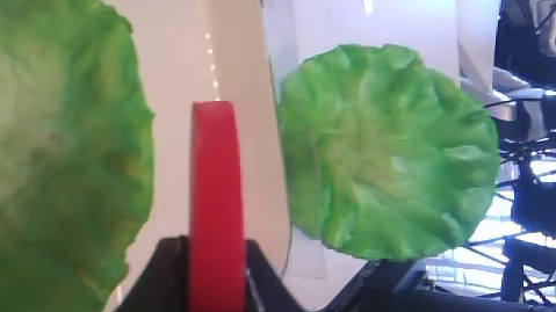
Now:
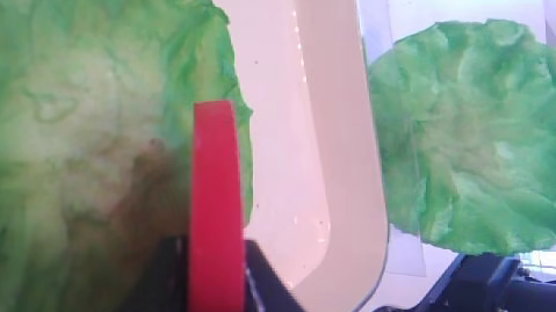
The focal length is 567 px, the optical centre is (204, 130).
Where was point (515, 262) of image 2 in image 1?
[421, 273]
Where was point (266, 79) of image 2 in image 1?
[177, 88]
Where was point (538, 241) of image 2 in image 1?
[427, 249]
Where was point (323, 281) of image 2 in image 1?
hidden
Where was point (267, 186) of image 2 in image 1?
[175, 189]
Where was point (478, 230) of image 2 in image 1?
[376, 237]
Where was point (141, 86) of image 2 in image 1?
[41, 84]
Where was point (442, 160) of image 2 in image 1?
[344, 171]
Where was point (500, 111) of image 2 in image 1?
[395, 128]
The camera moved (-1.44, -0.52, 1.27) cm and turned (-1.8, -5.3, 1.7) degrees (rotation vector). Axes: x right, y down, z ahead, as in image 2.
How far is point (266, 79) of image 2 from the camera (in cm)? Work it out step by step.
Same point in image 1: (177, 88)
Lens distortion: small
Corrected for the turn = (177, 88) rotated by (1.8, 5.3, -1.7) degrees = (228, 70)
Shift in x = 228 − 266 = -38 px
Pixels from centre = 228 − 204 = 24 px
Depth = (focal length × move right − pixels from centre × move ahead) ÷ shift = (567 × (-1.44) − 24 × 1.27) ÷ (-38) = (-816.48 − 30.48) ÷ (-38) = -846.96 ÷ (-38) = 22.3 cm
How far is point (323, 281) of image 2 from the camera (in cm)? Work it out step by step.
Same point in image 1: hidden, so can't triangulate
Depth by eye ≈ 24.4 cm
